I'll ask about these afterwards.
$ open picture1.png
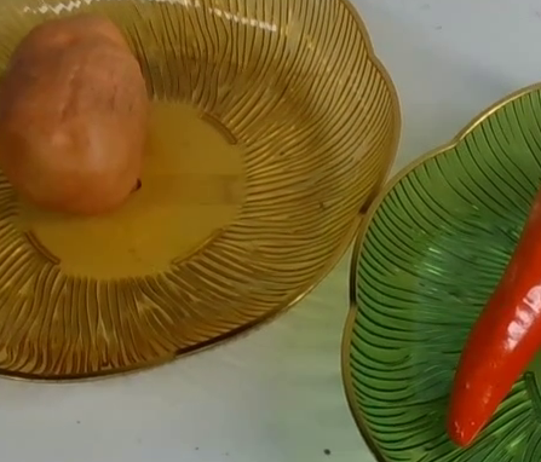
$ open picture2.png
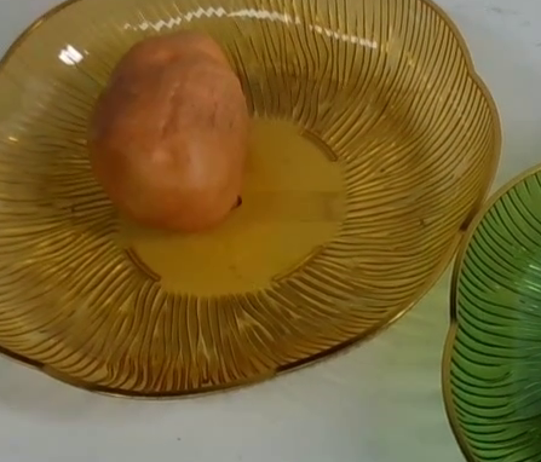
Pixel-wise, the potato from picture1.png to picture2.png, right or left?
Right
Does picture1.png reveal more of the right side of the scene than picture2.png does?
Yes
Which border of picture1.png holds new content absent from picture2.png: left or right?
Right
